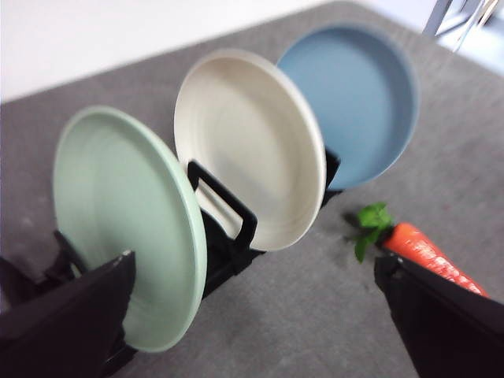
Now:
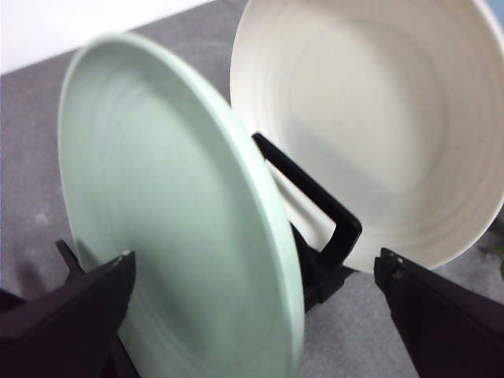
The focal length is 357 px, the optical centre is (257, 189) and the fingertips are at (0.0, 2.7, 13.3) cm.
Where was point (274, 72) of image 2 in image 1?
[204, 120]
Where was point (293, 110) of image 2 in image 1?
[217, 145]
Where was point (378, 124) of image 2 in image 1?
[267, 157]
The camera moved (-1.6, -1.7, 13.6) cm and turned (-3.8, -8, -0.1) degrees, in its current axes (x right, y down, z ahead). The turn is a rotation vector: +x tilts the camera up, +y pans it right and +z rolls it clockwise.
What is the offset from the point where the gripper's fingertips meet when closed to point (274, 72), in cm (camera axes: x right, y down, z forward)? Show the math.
Same point in image 1: (204, 120)
Lens distortion: small
With the camera's turn undone = (204, 120) rotated by (3.8, 8, 0.1) degrees = (254, 96)
Shift in y = 96 - 72 = 24 px
Pixels from centre = 96 - 189 = -93 px
Depth = (focal length * move down - pixels from centre * move ahead) / shift = (357 * (-1.7) - (-93) * 13.6) / 24 = (-606.9 - (-1264.8)) / 24 = 657.9 / 24 = 27.4 cm
Right of the camera = (x - centre x) * depth / focal length = (274 - 257) * 27.4 / 357 = 1.3 cm
Down from the camera = (y - centre y) * depth / focal length = (72 - 189) * 27.4 / 357 = -9.0 cm
Offset = (right, down, depth) - fingertips = (1.3, -9.0, 27.4) - (0.0, 2.7, 13.3) = (1.3, -11.7, 14.1) cm
Is that point where the fingertips would close? no
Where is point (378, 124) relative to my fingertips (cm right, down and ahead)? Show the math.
Same point in image 1: (267, 157)
Lens distortion: small
With the camera's turn undone = (267, 157) rotated by (3.8, 8, 0.1) degrees = (318, 132)
Shift in x = 318 - 378 = -60 px
Pixels from centre = 318 - 257 = 61 px
Depth = (focal length * move right - pixels from centre * move ahead) / shift = (357 * (-1.6) - 61 * 13.6) / (-60) = (-571.2 - 829.6) / (-60) = -1400.8 / (-60) = 23.3 cm
Right of the camera = (x - centre x) * depth / focal length = (378 - 257) * 23.3 / 357 = 7.9 cm
Down from the camera = (y - centre y) * depth / focal length = (124 - 189) * 23.3 / 357 = -4.2 cm
Offset = (right, down, depth) - fingertips = (7.9, -4.2, 23.3) - (0.0, 2.7, 13.3) = (7.9, -6.9, 10.0) cm
Is that point where the fingertips would close? no
